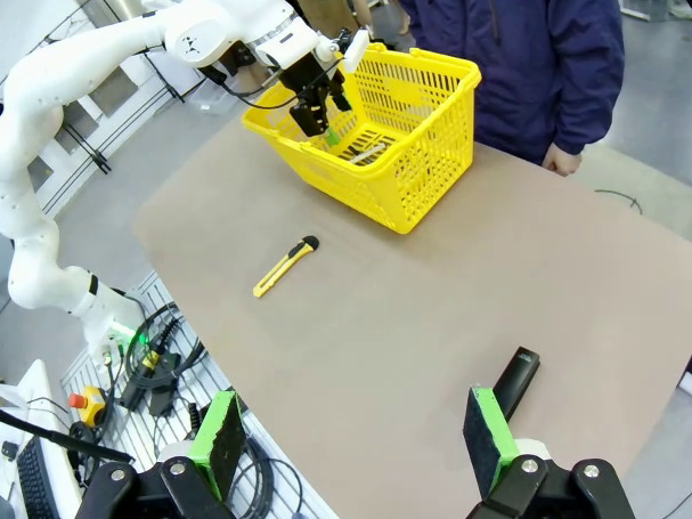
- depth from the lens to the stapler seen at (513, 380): 0.435 m
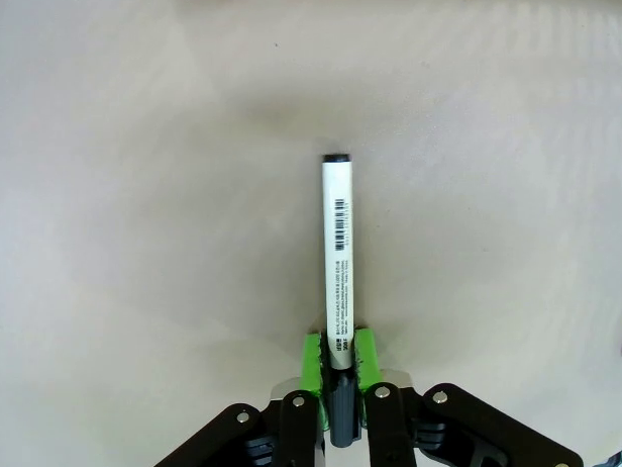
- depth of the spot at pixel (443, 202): 0.139 m
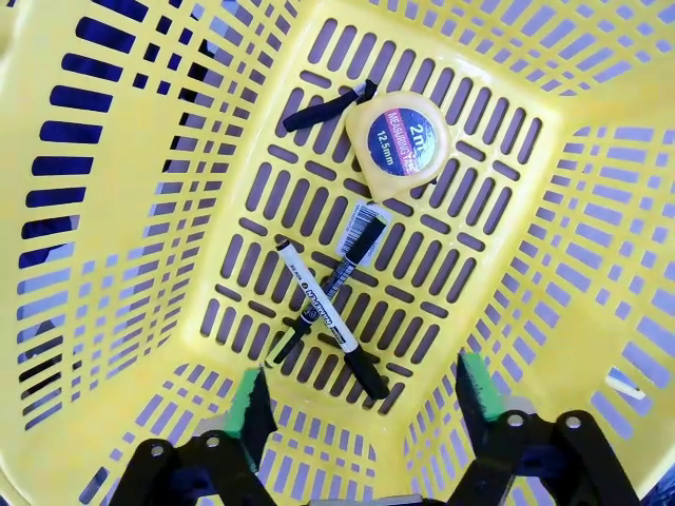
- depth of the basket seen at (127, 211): 0.156 m
